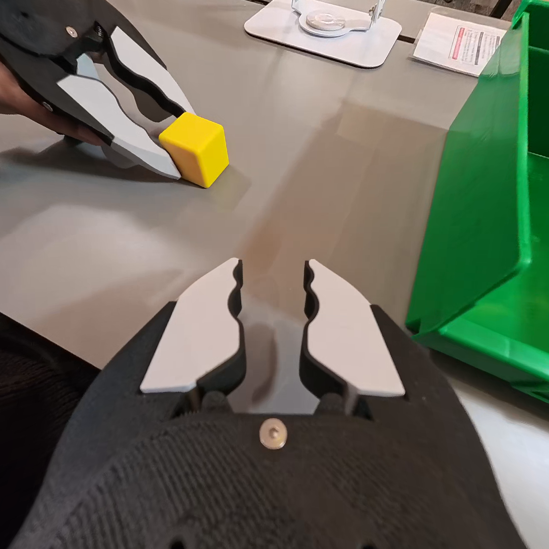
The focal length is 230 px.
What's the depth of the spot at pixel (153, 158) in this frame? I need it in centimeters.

Roughly 19.8cm

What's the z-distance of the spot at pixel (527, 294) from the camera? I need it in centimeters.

Roughly 19.1cm

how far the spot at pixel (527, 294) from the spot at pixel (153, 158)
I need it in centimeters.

Roughly 33.5cm

